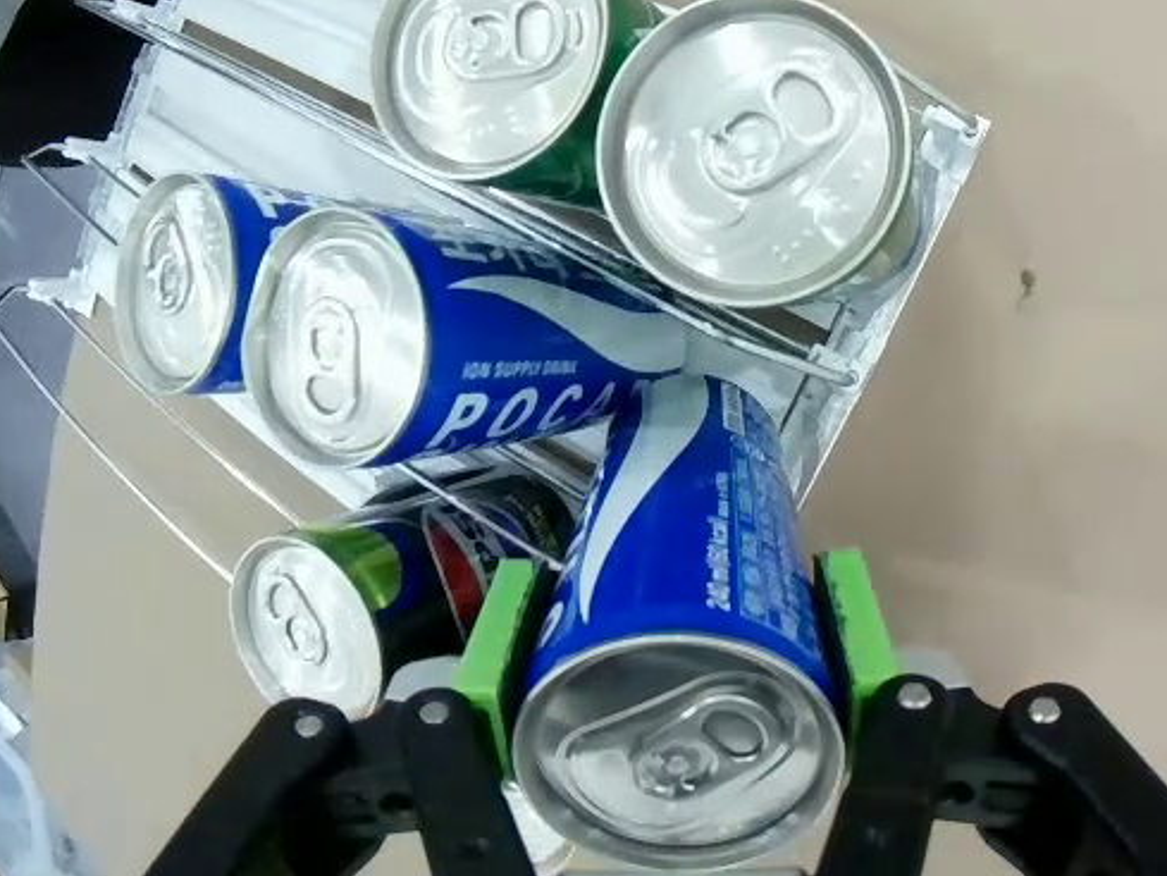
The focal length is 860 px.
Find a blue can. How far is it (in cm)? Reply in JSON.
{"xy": [406, 335], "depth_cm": 15.4}
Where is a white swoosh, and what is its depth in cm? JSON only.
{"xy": [645, 344], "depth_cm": 23.2}
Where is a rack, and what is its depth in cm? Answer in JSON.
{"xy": [810, 356], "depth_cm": 26.8}
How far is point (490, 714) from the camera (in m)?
0.107
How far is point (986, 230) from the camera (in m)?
0.259
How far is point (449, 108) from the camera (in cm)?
15.3
